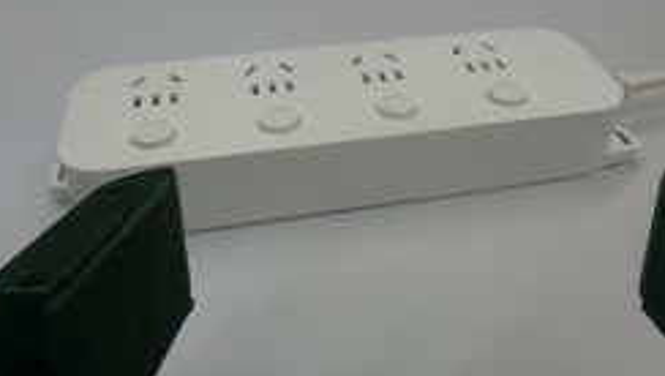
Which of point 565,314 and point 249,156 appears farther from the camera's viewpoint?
point 249,156

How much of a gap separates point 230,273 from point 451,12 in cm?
22.4

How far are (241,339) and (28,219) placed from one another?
0.100m

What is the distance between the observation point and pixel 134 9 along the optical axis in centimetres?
36.2

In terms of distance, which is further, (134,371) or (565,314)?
(565,314)

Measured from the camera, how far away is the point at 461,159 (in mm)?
213

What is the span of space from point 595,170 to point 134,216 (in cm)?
19.4

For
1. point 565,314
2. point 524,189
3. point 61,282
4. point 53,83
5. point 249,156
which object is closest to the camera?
point 61,282

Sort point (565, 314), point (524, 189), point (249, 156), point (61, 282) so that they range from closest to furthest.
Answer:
point (61, 282) → point (565, 314) → point (249, 156) → point (524, 189)

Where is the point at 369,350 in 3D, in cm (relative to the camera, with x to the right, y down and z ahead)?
(1.1, 4.8, 17.1)

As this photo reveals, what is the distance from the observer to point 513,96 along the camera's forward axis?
0.216 meters

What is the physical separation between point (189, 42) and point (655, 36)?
254 millimetres

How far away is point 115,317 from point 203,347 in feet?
0.327

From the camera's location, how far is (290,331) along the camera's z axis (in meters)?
0.179

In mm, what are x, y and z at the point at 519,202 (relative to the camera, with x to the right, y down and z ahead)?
(71, 6, 219)

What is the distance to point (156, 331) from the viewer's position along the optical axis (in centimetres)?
9.2

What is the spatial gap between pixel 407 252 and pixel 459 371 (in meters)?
0.050

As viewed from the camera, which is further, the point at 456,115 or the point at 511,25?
the point at 511,25

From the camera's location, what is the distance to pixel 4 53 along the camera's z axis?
324 mm

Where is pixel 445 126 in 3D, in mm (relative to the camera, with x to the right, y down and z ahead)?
(40, -21, 205)

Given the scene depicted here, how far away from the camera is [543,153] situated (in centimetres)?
21.7

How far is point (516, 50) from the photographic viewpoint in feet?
0.807

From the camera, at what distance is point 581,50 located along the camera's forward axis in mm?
244
